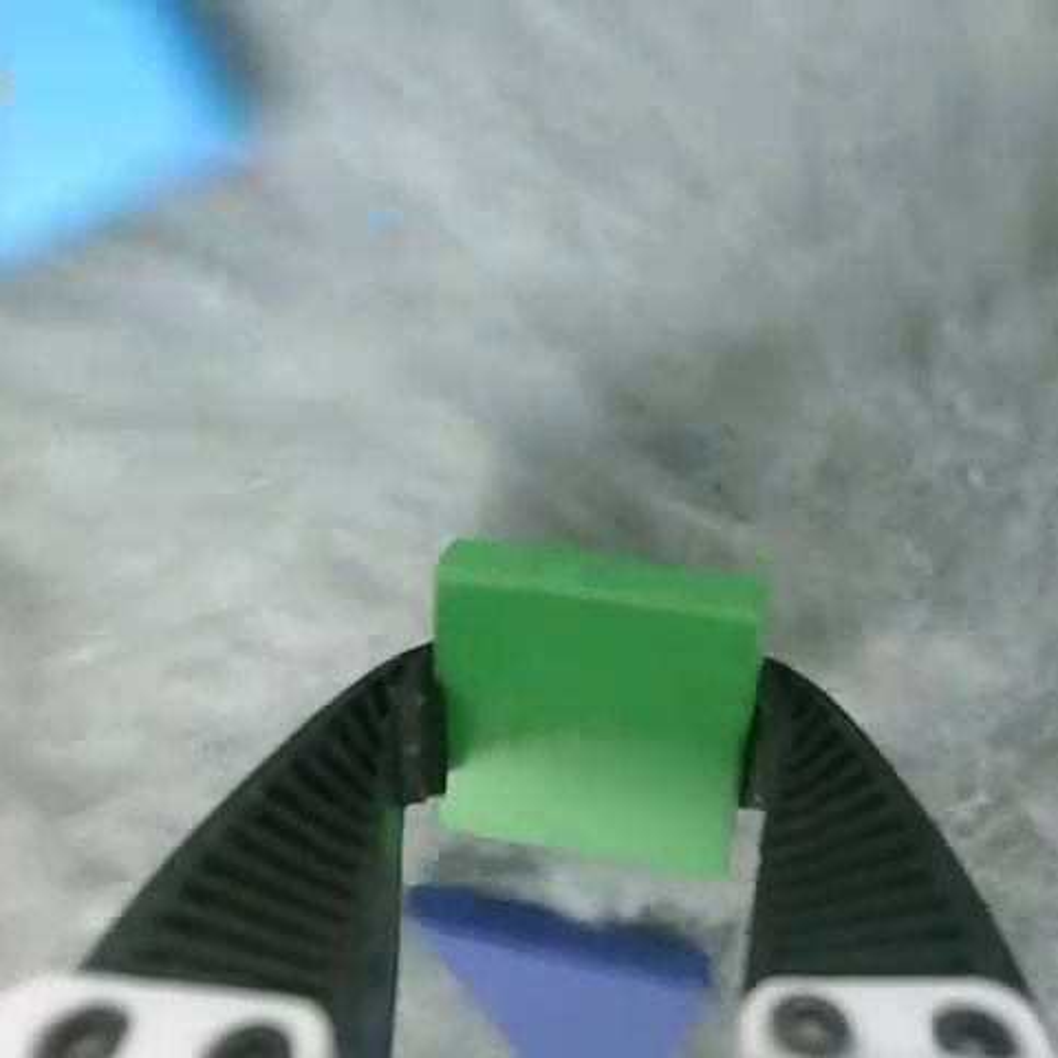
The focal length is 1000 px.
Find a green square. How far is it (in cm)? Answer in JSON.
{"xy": [600, 695], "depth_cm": 11.3}
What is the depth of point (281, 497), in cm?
12.8
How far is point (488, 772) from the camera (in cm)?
12.0
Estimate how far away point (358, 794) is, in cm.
9.9
